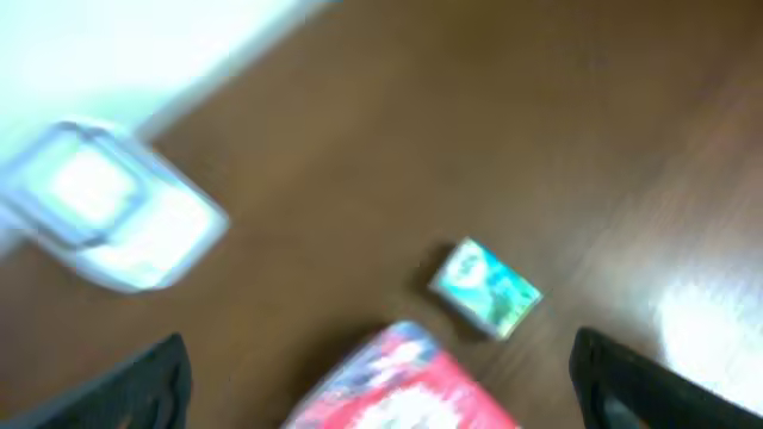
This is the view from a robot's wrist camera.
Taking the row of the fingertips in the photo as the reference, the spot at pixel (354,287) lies above it.
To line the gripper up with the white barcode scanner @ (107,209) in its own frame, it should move 7.9 inches to the left and 1.9 inches down.
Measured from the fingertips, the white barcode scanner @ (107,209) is 10.8 inches away.
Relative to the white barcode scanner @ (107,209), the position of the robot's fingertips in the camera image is lower.
